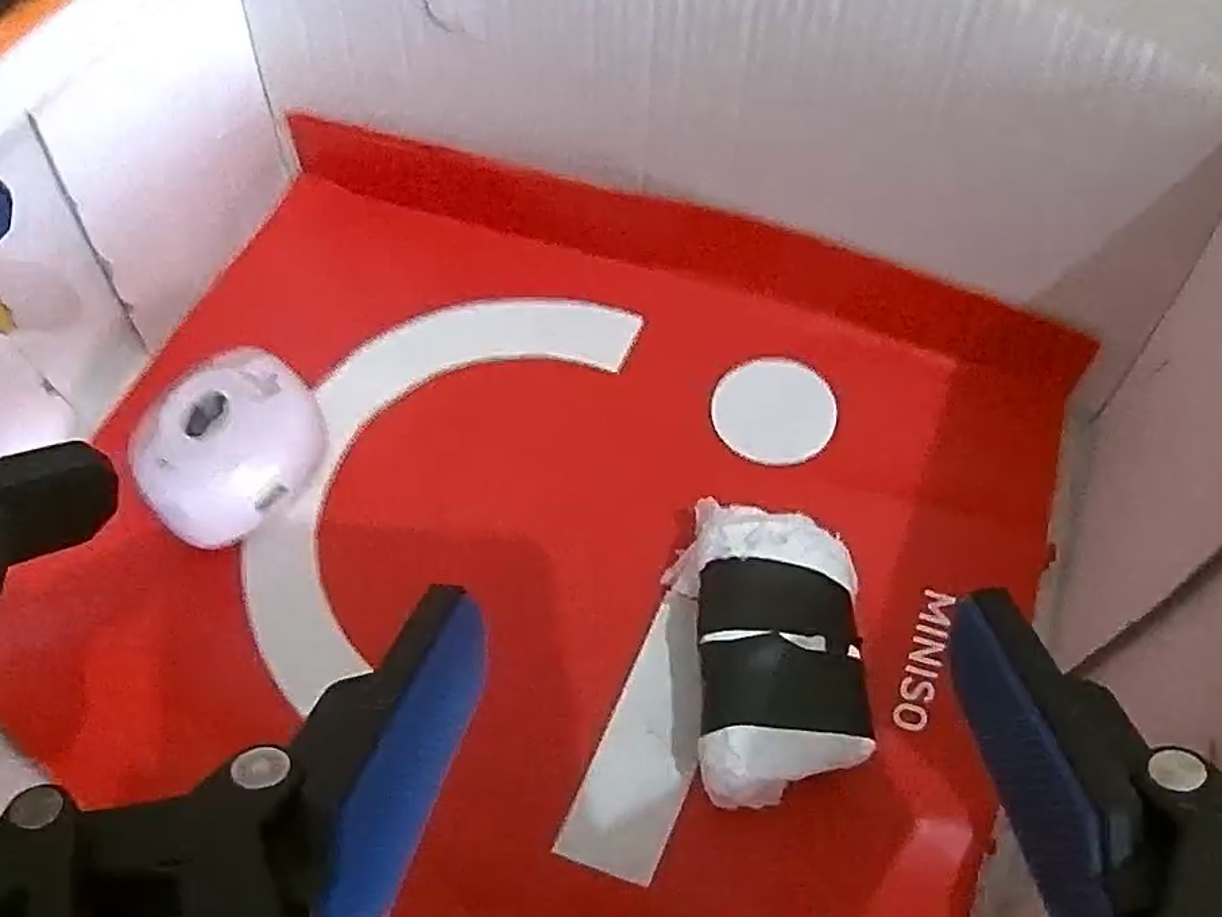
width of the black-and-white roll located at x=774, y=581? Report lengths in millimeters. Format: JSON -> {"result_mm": 33}
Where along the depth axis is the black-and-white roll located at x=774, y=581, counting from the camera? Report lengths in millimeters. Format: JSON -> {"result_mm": 168}
